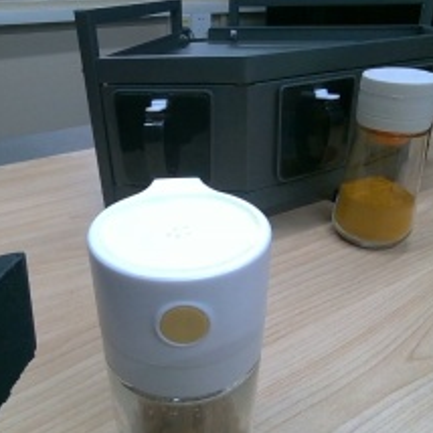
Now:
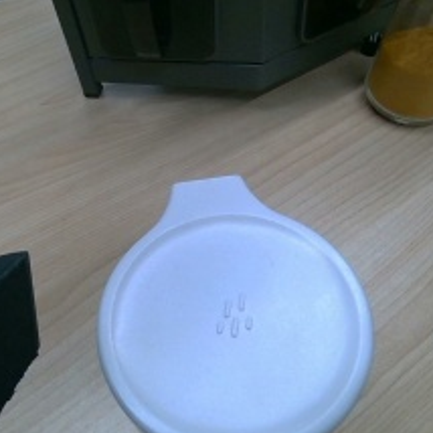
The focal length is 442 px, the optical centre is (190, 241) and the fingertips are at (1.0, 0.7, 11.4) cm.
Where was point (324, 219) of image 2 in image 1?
[295, 306]
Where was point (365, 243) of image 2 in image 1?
[328, 325]
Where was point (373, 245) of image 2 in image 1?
[335, 327]
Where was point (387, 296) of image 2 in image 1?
[346, 365]
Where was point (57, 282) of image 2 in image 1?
[57, 334]
